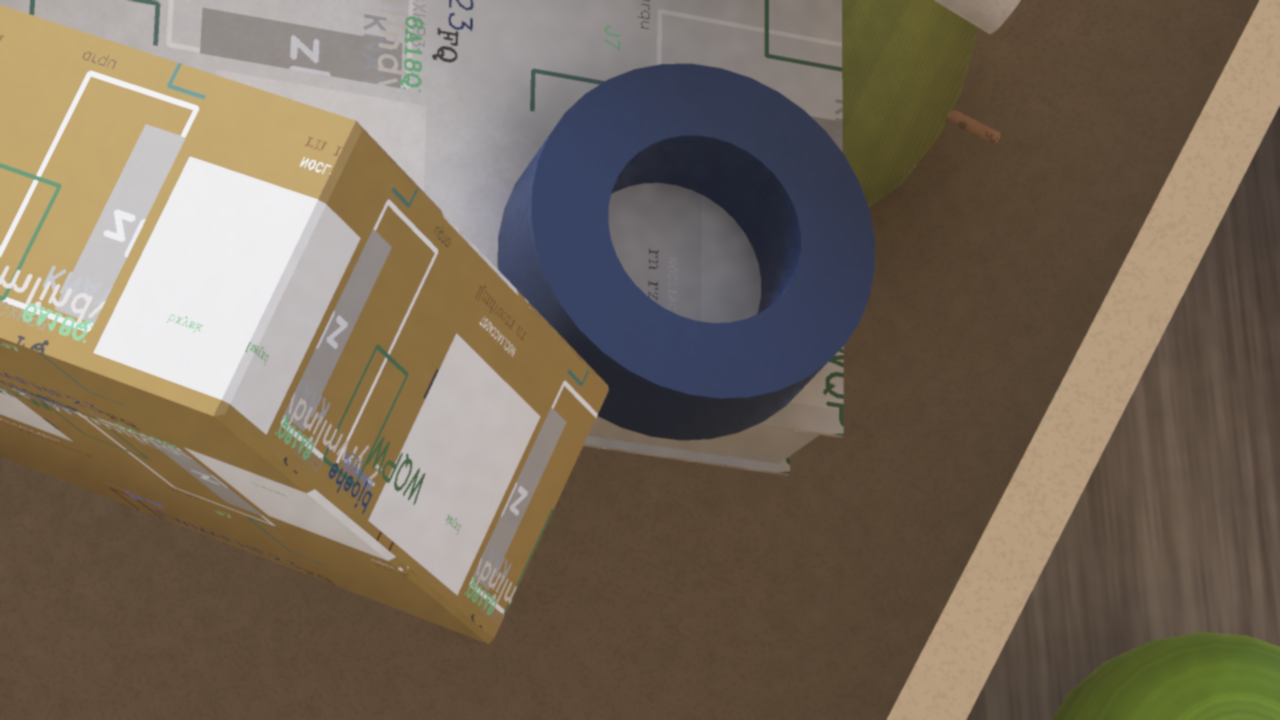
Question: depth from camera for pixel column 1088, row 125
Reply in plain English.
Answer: It's about 0.81 m away.

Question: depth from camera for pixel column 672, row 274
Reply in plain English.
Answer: It's about 0.68 m away.

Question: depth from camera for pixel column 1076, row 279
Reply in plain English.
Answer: It's about 0.80 m away.

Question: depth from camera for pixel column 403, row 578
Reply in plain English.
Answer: It's about 0.53 m away.

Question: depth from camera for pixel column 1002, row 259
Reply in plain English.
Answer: It's about 0.80 m away.

